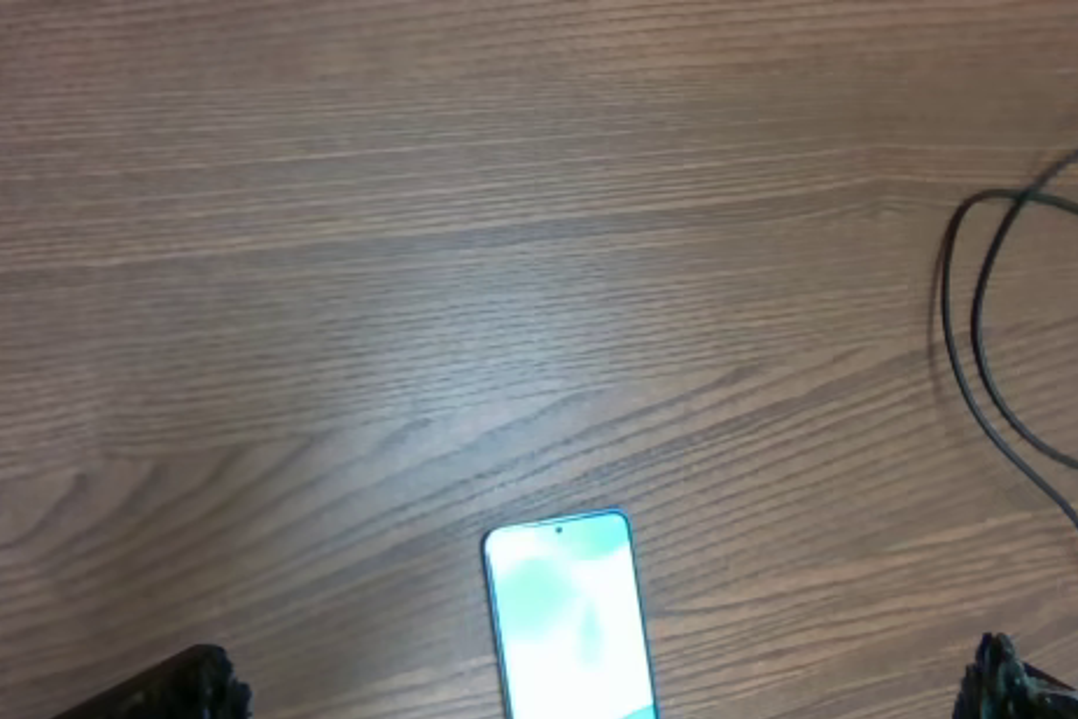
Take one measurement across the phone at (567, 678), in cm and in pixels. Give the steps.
Actual span ≈ 7.4 cm
Endpoints: (504, 688), (650, 667)
Apparent span = √((650 − 504)² + (688 − 667)²) = 148 px
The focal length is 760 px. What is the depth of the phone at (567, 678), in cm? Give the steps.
Depth = focal length × actual span ÷ apparent span = 760 × 7.4 ÷ 148 = 38.0 cm
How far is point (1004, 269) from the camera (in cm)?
49.9
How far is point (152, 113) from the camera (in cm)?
35.0
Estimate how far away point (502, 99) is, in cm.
40.4
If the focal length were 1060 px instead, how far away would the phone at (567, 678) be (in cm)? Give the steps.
Depth = focal length × actual span ÷ apparent span = 1060 × 7.4 ÷ 148 = 53.0 cm
